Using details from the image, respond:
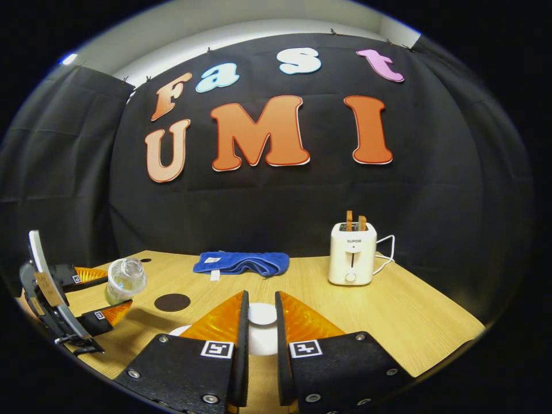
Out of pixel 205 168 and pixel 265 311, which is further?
pixel 205 168

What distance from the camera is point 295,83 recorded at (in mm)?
566

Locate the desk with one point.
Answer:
[407, 328]

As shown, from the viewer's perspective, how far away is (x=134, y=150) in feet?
2.43

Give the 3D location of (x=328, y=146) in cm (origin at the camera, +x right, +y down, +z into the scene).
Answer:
(17.6, -22.6, 56.8)

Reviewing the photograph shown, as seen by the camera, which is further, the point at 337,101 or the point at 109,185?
the point at 109,185

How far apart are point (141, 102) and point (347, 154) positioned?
4.058ft

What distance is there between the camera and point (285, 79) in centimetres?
57.3

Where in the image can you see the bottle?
[125,280]

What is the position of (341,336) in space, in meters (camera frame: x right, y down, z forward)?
(0.036, 0.075, 0.068)

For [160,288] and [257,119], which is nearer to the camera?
[160,288]

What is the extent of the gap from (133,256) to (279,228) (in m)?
0.72

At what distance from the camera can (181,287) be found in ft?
1.44

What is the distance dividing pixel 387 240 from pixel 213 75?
1.12m

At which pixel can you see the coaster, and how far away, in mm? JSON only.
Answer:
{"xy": [172, 302], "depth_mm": 351}

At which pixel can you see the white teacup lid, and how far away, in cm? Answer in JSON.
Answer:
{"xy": [263, 313], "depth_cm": 11.2}

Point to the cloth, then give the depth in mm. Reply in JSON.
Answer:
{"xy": [241, 262], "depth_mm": 575}

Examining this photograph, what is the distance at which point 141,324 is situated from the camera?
0.752ft

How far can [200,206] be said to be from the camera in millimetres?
697

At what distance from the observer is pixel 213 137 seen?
0.66m

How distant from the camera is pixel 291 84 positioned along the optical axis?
570mm

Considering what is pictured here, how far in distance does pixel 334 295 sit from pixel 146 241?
86.9 centimetres
